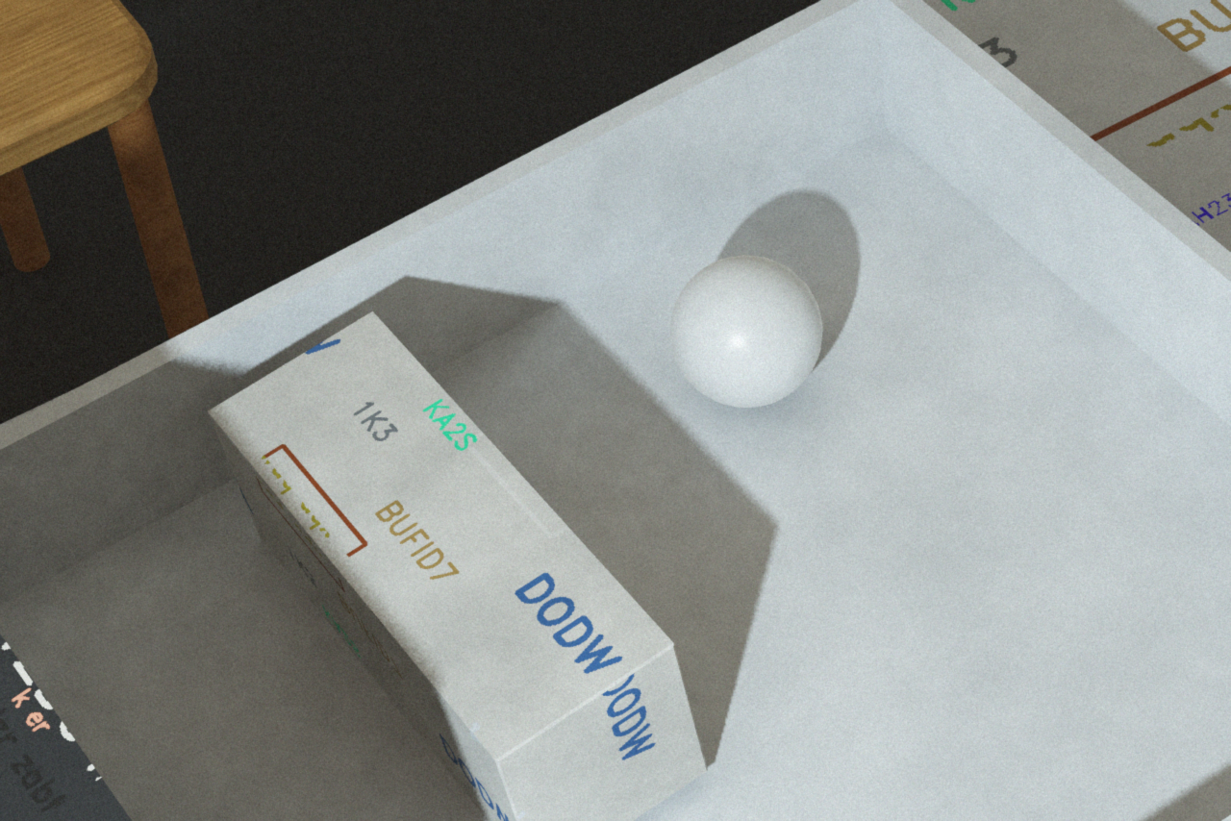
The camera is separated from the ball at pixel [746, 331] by 1181 mm.
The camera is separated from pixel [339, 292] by 1196 mm.
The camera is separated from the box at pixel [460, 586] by 1076 mm.
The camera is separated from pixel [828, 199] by 1294 mm.
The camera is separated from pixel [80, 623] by 1182 mm.
